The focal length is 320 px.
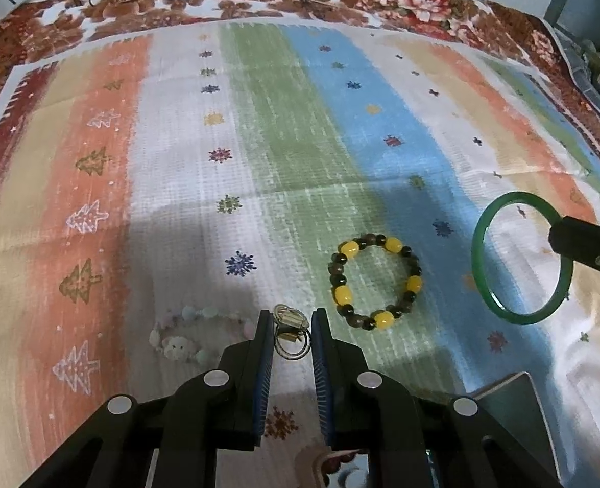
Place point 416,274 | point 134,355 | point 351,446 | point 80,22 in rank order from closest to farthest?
point 351,446 → point 134,355 → point 416,274 → point 80,22

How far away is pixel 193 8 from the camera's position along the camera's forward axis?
19.47 inches

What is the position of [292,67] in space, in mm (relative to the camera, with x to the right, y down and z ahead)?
(-9, -248, 393)

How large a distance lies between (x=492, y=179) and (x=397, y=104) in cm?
16.0

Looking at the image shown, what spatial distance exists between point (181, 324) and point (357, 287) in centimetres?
13.3

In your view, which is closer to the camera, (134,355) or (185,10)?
(134,355)

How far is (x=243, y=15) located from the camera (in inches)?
19.25

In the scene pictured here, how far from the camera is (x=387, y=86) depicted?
40.4 cm

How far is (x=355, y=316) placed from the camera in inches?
8.66

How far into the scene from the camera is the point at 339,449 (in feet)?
0.219

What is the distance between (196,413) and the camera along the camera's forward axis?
2.54 inches

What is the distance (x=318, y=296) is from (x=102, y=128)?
300 mm

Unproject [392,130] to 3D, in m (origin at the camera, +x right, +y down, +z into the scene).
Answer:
(0.111, -0.135, 0.347)

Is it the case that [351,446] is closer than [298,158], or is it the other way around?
[351,446]

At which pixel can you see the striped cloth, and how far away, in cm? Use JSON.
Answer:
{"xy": [184, 172], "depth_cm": 27.0}

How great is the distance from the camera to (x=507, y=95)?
50.5cm

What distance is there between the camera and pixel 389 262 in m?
0.252

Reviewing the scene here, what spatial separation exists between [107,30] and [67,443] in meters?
0.689

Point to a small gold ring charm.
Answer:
(289, 322)
